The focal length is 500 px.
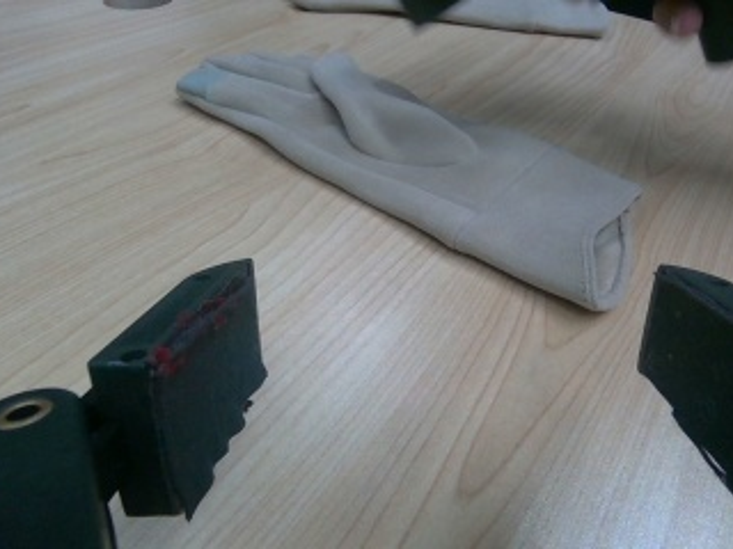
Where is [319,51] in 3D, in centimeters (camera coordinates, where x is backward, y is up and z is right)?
(-32.9, 14.7, -3.0)

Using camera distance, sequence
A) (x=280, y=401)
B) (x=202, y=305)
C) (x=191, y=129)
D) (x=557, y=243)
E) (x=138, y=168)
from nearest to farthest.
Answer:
(x=202, y=305), (x=280, y=401), (x=557, y=243), (x=138, y=168), (x=191, y=129)

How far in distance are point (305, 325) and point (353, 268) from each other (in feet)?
0.102

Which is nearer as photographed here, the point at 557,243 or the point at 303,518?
the point at 303,518

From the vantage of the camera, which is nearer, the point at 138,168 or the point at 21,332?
the point at 21,332

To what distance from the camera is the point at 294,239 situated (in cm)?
19.7

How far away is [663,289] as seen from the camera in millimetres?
88

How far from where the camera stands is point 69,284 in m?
0.179

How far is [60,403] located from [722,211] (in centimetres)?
25.1

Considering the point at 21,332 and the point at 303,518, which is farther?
the point at 21,332

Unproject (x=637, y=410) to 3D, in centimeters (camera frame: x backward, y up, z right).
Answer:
(-14.2, -4.1, 8.1)

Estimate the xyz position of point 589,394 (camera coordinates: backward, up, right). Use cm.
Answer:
(-14.6, -3.7, 6.8)

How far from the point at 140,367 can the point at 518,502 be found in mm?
101

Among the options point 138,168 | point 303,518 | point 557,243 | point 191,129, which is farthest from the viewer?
point 191,129

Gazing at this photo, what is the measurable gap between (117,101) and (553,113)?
0.238 metres

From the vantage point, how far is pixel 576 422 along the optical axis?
14.0cm

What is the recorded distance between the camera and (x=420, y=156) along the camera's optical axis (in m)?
0.232

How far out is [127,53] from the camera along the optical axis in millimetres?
321

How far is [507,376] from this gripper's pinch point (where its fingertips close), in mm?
52

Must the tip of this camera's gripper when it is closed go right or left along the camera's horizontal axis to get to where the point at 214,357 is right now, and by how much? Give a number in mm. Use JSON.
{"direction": "left", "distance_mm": 42}

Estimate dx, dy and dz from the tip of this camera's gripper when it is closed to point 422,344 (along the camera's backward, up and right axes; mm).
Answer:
(-48, -15, 0)

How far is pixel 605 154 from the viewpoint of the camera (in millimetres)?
244

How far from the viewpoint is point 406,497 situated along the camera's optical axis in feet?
0.412

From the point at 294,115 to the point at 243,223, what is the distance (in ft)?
0.262

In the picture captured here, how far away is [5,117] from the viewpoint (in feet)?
0.857

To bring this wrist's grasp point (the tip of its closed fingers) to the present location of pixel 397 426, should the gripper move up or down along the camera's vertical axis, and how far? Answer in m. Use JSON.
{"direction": "down", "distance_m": 0.035}

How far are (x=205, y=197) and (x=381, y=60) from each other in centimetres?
16.9
